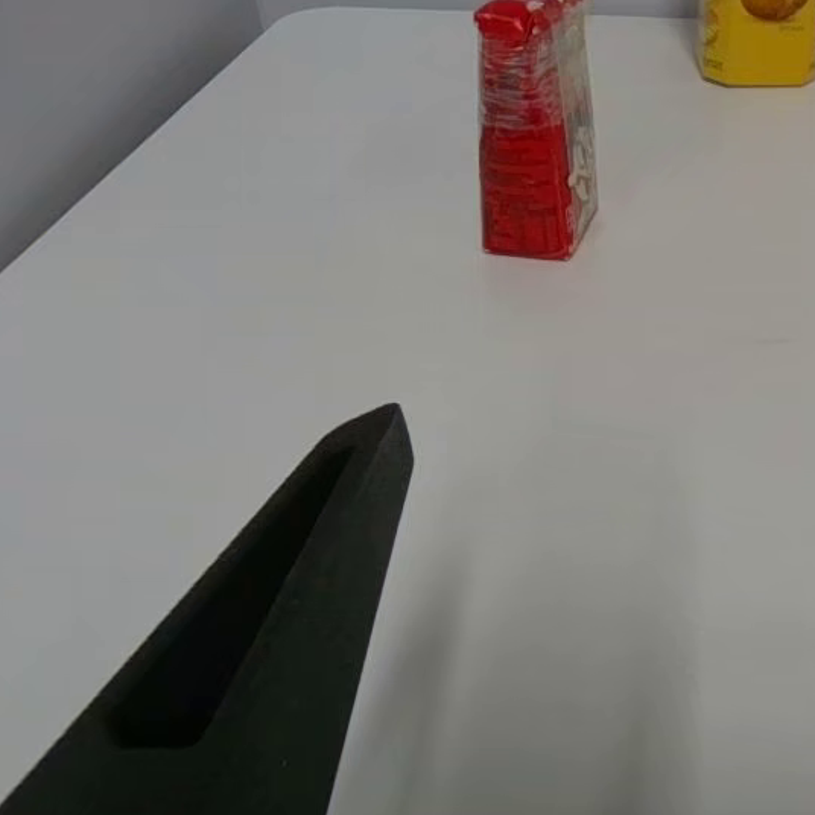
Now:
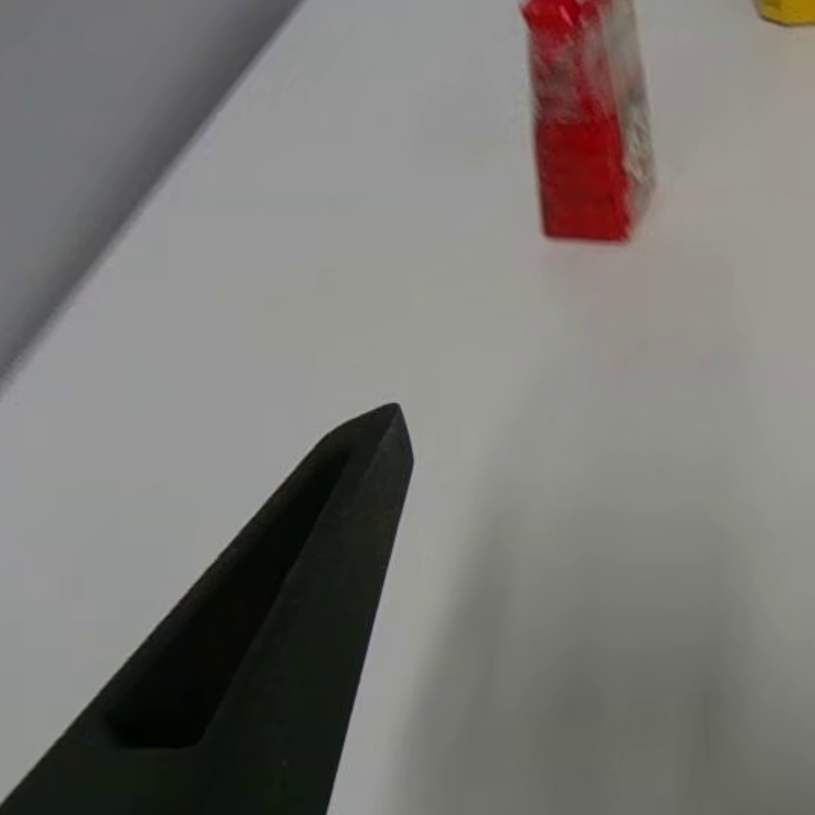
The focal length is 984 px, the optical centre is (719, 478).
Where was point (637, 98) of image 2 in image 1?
[584, 119]
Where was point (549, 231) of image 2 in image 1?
[490, 247]
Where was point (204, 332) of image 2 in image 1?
[127, 325]
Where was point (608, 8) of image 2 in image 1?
[560, 24]
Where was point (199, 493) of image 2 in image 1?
[110, 473]
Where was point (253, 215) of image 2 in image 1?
[186, 223]
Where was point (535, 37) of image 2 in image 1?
[486, 42]
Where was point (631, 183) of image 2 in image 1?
[575, 200]
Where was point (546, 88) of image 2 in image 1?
[495, 95]
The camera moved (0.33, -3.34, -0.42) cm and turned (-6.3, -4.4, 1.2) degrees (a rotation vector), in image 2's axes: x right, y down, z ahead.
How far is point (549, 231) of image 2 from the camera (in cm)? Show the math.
Match in image 1: (490, 247)
Lens distortion: small
Corrected for the turn = (490, 247) rotated by (6.3, 4.4, -1.2) degrees = (556, 138)
Disparity in y = 138 − 231 = -93 px
Pixels from centre = 138 − 478 = -340 px
Depth = (focal length × move down − pixels from centre × move ahead) / disparity = (984 × (-3.34) − (-340) × (-0.42)) / (-93) = (-3286.56 − 142.8) / (-93) = -3429.36 / (-93) = 36.9 cm
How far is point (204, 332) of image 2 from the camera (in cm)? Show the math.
Match in image 1: (127, 325)
Lens distortion: small
Corrected for the turn = (127, 325) rotated by (6.3, 4.4, -1.2) degrees = (210, 232)
Disparity in y = 232 − 332 = -100 px
Pixels from centre = 232 − 478 = -246 px
Depth = (focal length × move down − pixels from centre × move ahead) / disparity = (984 × (-3.34) − (-246) × (-0.42)) / (-100) = (-3286.56 − 103.32) / (-100) = -3389.88 / (-100) = 33.9 cm
